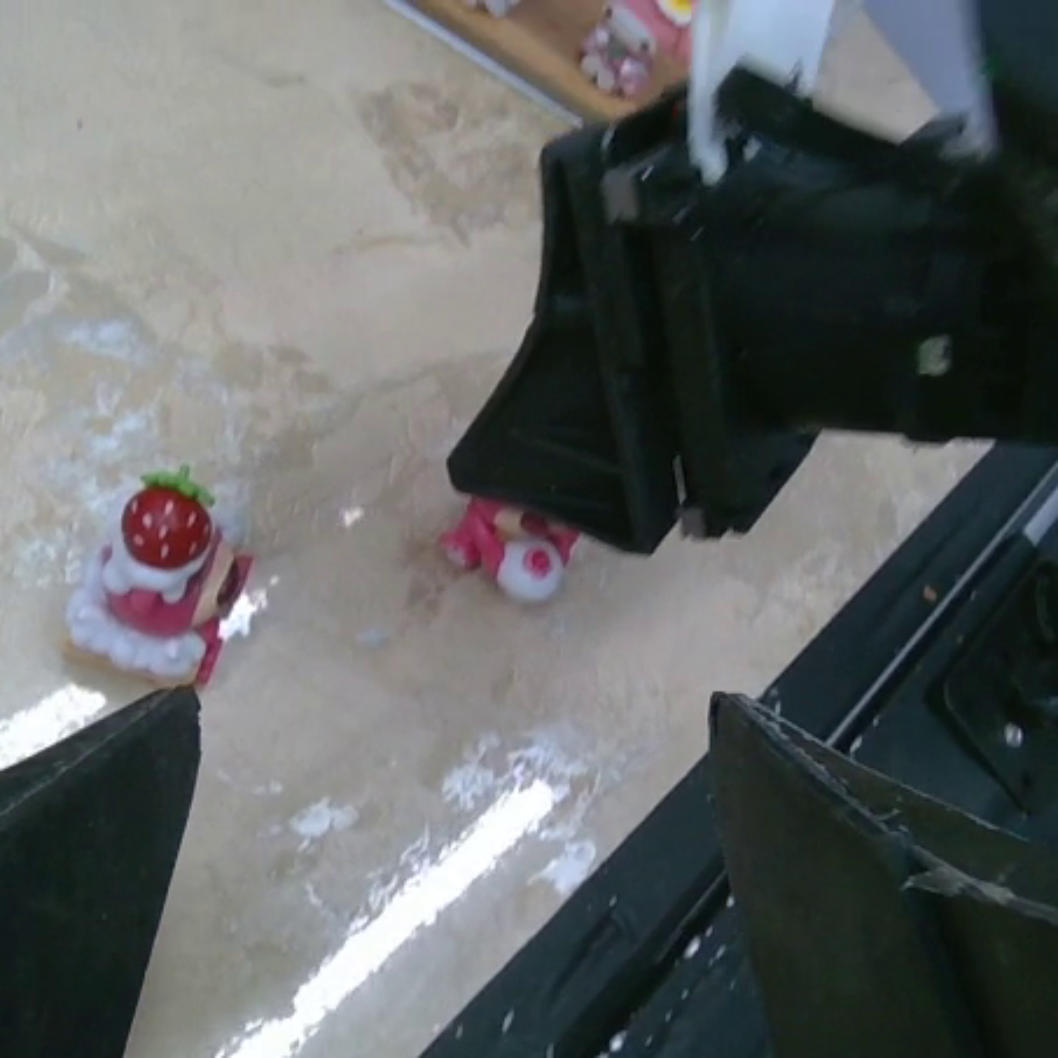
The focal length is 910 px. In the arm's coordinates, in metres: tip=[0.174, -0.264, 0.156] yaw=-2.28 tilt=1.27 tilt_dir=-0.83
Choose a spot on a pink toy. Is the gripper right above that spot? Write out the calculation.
Pink toy: at (519, 547)
Spot straight below the gripper: (284, 828)
Gap right in the picture ≈ 0.064 m
Gap up in the picture ≈ 0.089 m
Picture right, in the arm's axes = (cos(yaw), sin(yaw)) = (cos(-2.28), sin(-2.28)) = (-0.651, -0.759)
Picture up, in the arm's axes = (-sin(yaw), cos(yaw)) = (0.759, -0.651)
Move = gap right × picture right + gap up × picture up = 0.064 × (-0.651, -0.759) + 0.089 × (0.759, -0.651) = (0.026, -0.107) m
Goal = tip + move = (0.174, -0.264) + (0.026, -0.107) = (0.200, -0.371) m
Length of the move = √(0.026² + (-0.107)²) = 0.110 m
Lined up (within 0.02 m)? 0.110 ≥ 0.02, so no
